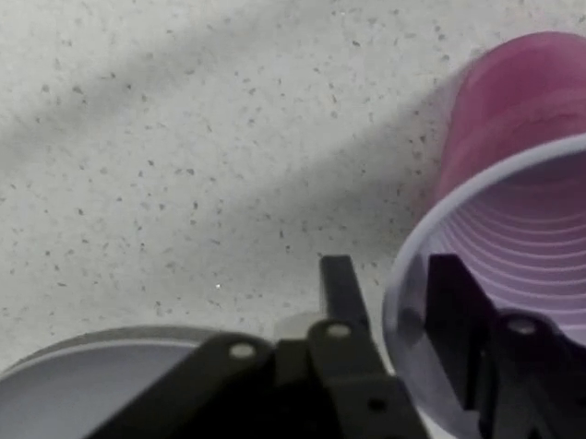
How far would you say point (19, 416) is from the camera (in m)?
0.317

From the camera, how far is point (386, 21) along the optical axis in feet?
0.765

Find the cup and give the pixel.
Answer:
[559,88]

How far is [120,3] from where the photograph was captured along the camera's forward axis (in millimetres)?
235

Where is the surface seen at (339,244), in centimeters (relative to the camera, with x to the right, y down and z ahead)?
(1.9, 1.0, 27.3)

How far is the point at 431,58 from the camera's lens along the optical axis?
0.238 meters

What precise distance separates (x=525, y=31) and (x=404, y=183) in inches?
2.67

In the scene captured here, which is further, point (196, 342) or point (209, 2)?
point (196, 342)

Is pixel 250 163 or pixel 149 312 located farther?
pixel 149 312

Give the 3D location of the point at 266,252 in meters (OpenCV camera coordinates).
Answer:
(-0.011, 0.014, 0.277)

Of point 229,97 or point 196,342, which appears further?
point 196,342

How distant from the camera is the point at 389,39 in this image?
23.6 centimetres

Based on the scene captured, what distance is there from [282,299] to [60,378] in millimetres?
110

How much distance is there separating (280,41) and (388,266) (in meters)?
0.100

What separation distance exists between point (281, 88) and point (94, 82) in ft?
0.227

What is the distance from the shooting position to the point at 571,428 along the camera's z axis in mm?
91

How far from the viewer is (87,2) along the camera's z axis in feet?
0.771

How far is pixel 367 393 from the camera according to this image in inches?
3.90
